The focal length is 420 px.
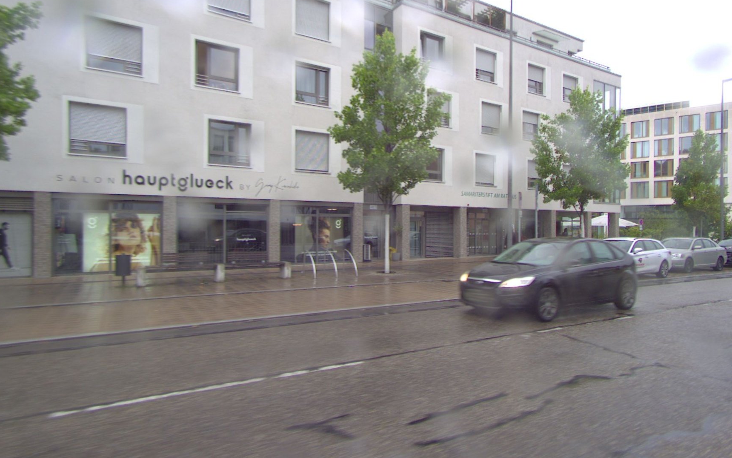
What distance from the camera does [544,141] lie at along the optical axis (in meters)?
23.8

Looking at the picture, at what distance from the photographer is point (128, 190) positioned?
51.0 ft

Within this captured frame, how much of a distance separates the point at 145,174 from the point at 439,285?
11.7 m

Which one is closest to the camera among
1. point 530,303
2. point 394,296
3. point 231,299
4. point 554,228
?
point 530,303

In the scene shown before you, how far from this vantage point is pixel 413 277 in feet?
46.2

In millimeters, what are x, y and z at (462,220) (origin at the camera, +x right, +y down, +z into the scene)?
(5585, -503, 24352)

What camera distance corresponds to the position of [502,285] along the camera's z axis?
8.05 m

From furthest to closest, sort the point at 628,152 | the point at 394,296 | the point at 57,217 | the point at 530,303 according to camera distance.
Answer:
the point at 628,152, the point at 57,217, the point at 394,296, the point at 530,303

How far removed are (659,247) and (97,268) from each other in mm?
20833

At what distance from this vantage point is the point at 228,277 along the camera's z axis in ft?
44.4

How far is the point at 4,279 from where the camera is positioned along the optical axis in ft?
45.5

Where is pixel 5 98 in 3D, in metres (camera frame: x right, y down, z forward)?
(-8.32, -2.89, 9.57)

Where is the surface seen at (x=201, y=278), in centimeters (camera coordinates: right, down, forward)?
(-518, 150, 1321)

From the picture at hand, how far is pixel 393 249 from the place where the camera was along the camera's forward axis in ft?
71.7

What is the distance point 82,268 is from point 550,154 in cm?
2718

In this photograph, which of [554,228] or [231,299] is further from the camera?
[554,228]

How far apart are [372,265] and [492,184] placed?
11.8 m

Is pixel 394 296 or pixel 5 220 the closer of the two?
pixel 394 296

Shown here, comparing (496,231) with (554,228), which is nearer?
(496,231)

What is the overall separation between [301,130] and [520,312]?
46.3ft

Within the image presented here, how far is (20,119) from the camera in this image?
36.8ft

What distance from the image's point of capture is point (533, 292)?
7751 mm

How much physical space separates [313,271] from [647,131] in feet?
248
